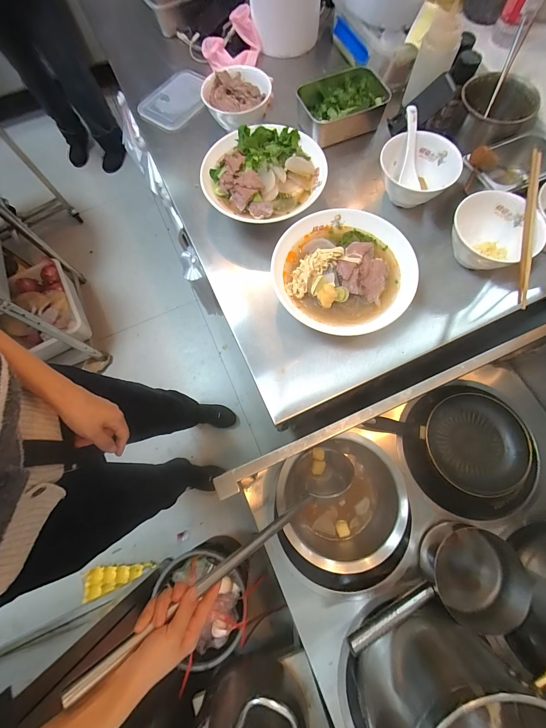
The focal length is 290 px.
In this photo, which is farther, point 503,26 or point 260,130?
point 503,26

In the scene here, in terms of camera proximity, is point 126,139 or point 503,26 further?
point 126,139

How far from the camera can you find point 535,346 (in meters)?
0.732

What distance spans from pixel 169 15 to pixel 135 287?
1.004 metres

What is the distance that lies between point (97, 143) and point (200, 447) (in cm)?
182.8

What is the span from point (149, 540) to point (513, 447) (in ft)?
4.050

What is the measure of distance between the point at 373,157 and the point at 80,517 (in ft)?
3.142

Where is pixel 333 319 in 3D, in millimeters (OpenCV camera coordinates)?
(96, -70, 467)

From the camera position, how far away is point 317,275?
476 millimetres

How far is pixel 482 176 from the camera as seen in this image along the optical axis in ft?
1.832

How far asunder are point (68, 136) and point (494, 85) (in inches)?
83.92

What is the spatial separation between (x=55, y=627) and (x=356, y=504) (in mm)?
1003

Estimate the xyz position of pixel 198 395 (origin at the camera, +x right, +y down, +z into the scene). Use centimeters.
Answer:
(-33.1, 14.2, 131.3)

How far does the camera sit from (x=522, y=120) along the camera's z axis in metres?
0.570

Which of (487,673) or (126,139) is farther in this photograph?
(126,139)

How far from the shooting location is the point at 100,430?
0.413 meters

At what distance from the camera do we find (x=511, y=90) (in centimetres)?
60.5

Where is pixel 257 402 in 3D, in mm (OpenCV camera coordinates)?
(-66, 162, 1228)

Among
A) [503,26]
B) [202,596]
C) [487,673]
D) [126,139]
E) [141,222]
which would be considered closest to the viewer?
[202,596]

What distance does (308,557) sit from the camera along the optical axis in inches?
22.98

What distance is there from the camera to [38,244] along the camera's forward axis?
1225 millimetres

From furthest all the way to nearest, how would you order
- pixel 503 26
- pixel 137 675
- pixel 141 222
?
1. pixel 141 222
2. pixel 503 26
3. pixel 137 675

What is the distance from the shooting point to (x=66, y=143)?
5.629 feet
